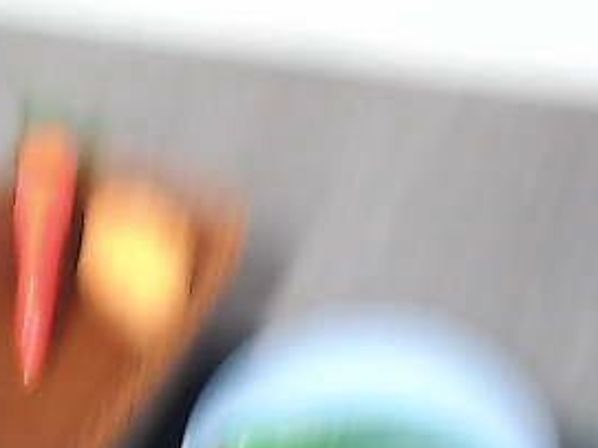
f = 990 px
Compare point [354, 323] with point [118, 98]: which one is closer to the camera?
Point [354, 323]
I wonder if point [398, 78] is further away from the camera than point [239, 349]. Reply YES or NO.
YES
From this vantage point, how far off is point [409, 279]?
66.9 centimetres
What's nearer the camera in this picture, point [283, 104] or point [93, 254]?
Point [93, 254]
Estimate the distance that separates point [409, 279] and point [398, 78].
21.9 centimetres
